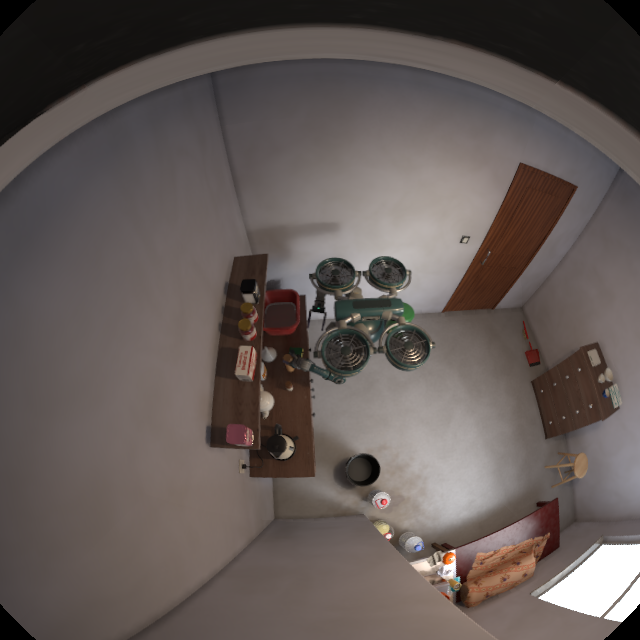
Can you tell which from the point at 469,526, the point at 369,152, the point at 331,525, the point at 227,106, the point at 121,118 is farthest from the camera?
the point at 469,526

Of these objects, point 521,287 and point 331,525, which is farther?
point 521,287

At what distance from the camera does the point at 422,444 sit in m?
2.17

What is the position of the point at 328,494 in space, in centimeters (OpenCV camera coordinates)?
(7.7, 157.5, 196.0)

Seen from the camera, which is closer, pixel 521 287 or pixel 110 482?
pixel 110 482

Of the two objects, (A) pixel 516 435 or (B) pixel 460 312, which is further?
(B) pixel 460 312

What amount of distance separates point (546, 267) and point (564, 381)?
54.64 inches

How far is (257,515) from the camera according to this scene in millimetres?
1381

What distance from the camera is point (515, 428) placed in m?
2.15

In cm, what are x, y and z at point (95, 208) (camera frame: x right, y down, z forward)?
(-50.2, -24.9, 38.3)

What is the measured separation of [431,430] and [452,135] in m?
2.52

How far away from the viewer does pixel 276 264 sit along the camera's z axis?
2.16 meters

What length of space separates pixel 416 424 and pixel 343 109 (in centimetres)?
263.8

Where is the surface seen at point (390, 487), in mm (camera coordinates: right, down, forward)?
(650, 1545, 1971)

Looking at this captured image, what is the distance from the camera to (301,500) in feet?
6.33

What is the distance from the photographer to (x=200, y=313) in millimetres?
1008

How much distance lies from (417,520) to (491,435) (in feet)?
3.89

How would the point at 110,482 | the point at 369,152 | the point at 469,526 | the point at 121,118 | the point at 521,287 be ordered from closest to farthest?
the point at 110,482 → the point at 121,118 → the point at 369,152 → the point at 469,526 → the point at 521,287

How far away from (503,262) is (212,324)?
2.75 m

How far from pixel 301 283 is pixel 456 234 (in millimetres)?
1482

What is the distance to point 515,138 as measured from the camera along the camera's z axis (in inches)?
43.50

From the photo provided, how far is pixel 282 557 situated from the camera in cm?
90.4

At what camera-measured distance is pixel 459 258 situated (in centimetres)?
218.0
